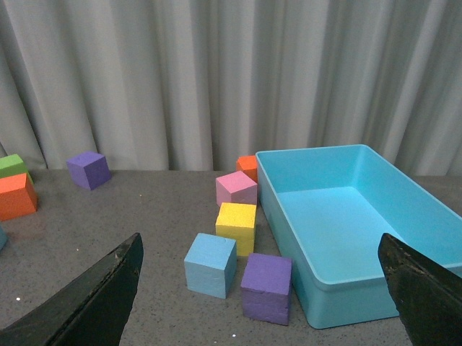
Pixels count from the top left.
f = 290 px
EE-frame delta to the speckled blue block @ 211,259 (centimetres; count left and down and forward as positive): [3.6, 21.9, 20.1]
